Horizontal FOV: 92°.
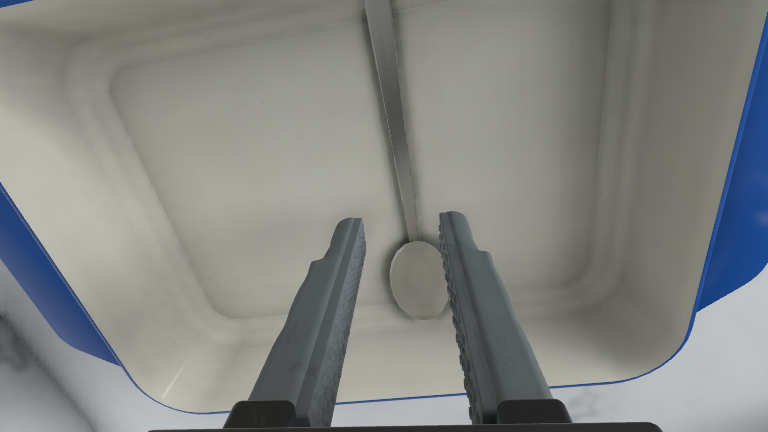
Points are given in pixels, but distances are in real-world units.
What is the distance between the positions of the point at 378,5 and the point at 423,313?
0.177 m

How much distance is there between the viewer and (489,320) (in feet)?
0.308

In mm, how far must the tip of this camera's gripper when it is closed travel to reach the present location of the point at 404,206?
46

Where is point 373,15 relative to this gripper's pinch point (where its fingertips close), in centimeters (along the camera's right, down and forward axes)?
(-1.3, -9.8, 0.1)

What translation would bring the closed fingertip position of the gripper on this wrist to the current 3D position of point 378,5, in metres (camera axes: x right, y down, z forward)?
(-0.010, -0.101, 0.000)

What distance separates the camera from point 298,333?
0.315 feet

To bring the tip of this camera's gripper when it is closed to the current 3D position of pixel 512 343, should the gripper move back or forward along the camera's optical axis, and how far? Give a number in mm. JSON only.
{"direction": "back", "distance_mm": 82}

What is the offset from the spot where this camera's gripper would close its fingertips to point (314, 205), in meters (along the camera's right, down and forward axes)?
(-0.049, -0.013, 0.051)

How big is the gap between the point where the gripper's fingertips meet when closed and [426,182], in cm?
5.1

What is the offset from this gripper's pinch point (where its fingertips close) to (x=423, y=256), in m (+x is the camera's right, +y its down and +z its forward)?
(0.016, 0.017, 0.059)

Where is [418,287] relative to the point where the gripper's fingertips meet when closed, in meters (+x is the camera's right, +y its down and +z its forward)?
(0.014, 0.039, 0.071)

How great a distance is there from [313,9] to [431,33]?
0.181ft

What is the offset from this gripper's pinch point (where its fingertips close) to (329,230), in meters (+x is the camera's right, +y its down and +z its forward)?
(-0.041, 0.002, 0.058)

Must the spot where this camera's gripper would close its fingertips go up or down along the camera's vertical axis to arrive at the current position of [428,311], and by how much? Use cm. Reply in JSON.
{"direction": "down", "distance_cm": 5.5}

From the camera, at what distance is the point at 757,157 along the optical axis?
141 millimetres

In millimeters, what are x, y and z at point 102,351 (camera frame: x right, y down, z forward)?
(-154, 74, 205)

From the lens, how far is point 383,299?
248 millimetres

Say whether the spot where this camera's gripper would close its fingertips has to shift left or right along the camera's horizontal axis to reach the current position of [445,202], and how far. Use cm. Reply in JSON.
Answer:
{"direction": "right", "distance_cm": 2.7}

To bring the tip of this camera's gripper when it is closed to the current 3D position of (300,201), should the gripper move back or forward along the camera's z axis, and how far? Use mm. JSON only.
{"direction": "forward", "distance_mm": 50}

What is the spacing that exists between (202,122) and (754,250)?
0.265m
